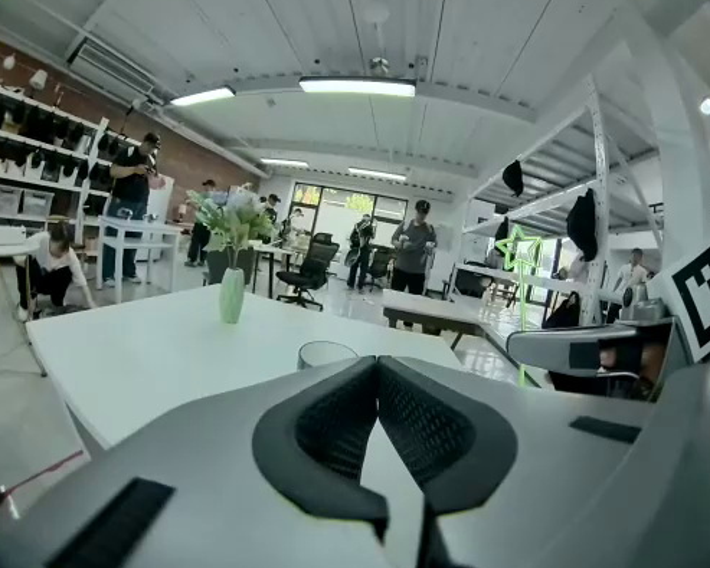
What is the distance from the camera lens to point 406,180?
4625mm

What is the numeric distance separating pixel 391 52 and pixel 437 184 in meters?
3.35

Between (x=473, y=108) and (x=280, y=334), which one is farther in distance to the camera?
(x=473, y=108)

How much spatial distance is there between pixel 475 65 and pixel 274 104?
3335mm

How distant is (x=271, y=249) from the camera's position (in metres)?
2.82

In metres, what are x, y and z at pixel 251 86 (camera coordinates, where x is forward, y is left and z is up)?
(2.326, 1.638, 2.856)

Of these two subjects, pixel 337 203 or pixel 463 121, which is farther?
pixel 337 203

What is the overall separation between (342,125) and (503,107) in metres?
2.87

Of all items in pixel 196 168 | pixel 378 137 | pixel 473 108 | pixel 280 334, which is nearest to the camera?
pixel 280 334

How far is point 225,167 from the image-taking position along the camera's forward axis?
489.5 centimetres

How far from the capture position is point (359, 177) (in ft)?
15.79

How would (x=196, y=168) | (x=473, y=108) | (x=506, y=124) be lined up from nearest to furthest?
(x=473, y=108) → (x=506, y=124) → (x=196, y=168)

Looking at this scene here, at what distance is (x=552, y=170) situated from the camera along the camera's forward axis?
1304 mm

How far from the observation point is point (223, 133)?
4301mm

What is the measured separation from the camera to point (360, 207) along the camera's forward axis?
16.044 ft

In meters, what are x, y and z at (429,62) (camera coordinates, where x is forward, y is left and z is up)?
(1.610, -0.799, 2.477)

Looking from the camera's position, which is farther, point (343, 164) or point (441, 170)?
point (343, 164)

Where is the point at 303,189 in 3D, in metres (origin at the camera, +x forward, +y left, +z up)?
(5.033, 1.324, 2.328)

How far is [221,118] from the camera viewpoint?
3618 millimetres

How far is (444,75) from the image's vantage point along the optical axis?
5.722 ft

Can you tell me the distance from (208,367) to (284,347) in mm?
186

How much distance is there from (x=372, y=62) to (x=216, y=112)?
3959mm

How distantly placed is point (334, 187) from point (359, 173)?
0.69 meters
